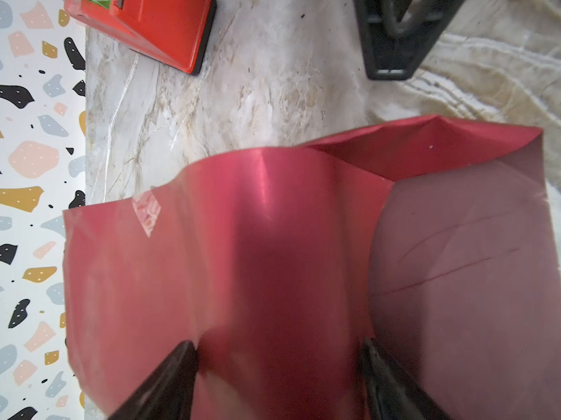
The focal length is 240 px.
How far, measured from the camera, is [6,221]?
37.3 cm

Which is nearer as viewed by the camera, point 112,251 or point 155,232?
point 155,232

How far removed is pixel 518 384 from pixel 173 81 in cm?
32.2

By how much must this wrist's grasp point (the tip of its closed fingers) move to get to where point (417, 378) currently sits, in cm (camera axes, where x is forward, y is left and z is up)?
(2.0, -6.9, -2.2)

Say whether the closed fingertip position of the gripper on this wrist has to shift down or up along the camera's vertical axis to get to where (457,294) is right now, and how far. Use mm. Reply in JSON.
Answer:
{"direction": "up", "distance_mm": 20}

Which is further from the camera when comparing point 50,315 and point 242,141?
point 50,315

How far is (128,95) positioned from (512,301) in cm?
40.2

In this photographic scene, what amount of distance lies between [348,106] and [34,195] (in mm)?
527

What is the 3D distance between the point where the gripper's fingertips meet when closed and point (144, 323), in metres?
0.069

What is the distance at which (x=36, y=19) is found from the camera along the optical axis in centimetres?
40.2

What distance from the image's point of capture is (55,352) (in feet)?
1.361

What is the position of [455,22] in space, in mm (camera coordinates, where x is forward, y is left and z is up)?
(109, -78, 78)

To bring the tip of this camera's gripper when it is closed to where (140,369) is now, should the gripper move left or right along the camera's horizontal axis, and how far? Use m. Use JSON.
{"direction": "left", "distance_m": 0.069}

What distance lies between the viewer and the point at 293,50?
161mm

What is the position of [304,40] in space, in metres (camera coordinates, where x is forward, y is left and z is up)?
(0.156, -0.015, 0.101)

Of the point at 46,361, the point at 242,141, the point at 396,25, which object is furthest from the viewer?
the point at 46,361

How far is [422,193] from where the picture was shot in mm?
114

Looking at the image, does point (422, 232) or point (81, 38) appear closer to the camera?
point (422, 232)

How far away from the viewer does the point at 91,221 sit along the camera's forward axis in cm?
15.0

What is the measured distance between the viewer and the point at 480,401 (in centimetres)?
9.8

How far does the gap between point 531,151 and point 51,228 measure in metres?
0.601

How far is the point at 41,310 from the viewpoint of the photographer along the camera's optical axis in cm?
40.3

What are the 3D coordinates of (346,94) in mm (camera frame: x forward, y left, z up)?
(138, -38, 61)

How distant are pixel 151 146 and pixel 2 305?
377mm

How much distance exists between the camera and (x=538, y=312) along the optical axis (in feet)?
0.294

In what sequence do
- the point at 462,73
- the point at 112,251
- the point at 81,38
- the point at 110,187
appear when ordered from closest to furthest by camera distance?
the point at 462,73 < the point at 112,251 < the point at 110,187 < the point at 81,38

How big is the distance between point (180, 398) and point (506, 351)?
128mm
